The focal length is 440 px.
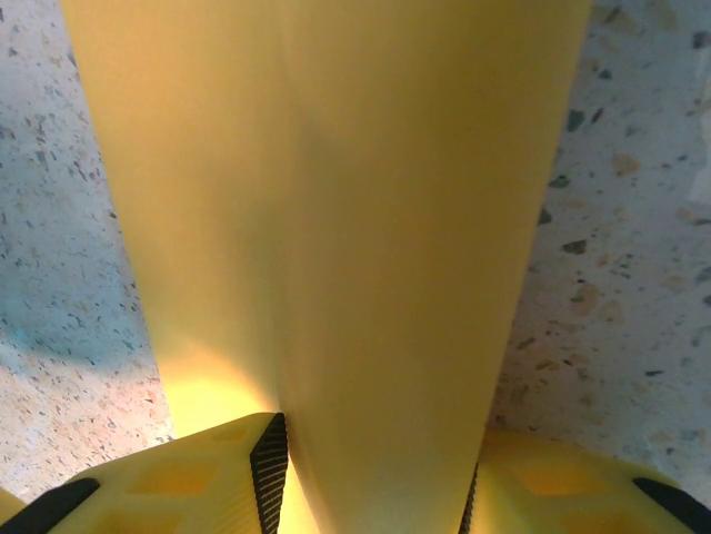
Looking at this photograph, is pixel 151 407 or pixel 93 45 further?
pixel 151 407

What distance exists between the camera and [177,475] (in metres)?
0.069

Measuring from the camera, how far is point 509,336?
0.236 ft

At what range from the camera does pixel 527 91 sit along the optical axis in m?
0.052

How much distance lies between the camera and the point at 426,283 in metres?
0.067

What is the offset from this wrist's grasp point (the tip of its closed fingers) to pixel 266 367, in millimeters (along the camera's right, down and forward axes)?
(-22, -13, 4)

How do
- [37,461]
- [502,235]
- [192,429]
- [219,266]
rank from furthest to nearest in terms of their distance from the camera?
[37,461] > [192,429] > [219,266] > [502,235]

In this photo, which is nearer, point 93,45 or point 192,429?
point 93,45

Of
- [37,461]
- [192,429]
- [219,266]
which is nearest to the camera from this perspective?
[219,266]

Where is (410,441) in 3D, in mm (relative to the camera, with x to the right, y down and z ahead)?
(10, 32, 81)

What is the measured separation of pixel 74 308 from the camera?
0.118 meters

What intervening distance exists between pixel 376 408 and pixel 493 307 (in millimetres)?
30

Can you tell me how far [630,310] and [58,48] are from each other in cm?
10.6

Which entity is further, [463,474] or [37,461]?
[37,461]

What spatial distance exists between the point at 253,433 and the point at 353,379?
0.067 feet

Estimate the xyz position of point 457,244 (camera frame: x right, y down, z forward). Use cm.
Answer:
(1.5, -0.4, 6.3)

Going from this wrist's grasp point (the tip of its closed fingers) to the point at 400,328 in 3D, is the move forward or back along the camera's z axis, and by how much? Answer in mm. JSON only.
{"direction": "back", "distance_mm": 21}

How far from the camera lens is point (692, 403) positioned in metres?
0.065

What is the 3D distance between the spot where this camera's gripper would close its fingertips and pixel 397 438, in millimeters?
13

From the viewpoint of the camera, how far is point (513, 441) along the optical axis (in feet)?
0.240

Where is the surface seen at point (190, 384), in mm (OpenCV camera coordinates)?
(-43, 29, 113)

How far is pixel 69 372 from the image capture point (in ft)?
0.449

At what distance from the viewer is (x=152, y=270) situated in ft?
0.321

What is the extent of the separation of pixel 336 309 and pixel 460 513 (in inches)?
1.74

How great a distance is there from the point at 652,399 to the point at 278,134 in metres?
0.072

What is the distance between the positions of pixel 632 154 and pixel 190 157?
6.9cm

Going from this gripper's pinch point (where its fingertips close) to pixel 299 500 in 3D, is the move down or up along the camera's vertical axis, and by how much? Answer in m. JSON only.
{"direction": "down", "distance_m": 0.024}
